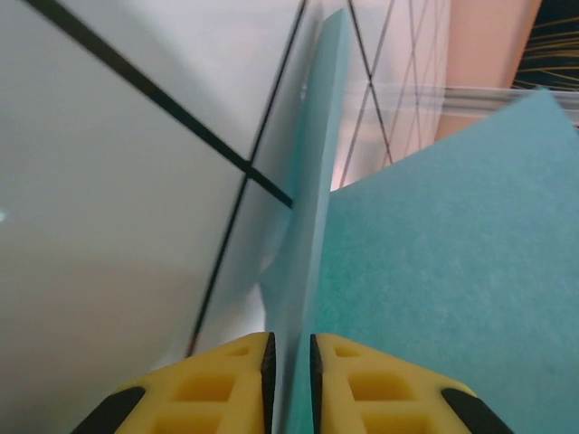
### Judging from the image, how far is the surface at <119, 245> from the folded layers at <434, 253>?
About 130 mm, straight-line.

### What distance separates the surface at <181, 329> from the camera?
About 103 mm from the camera.

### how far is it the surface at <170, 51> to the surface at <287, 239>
Somewhere around 87 mm.

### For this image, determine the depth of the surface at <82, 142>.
Looks like 65 mm.

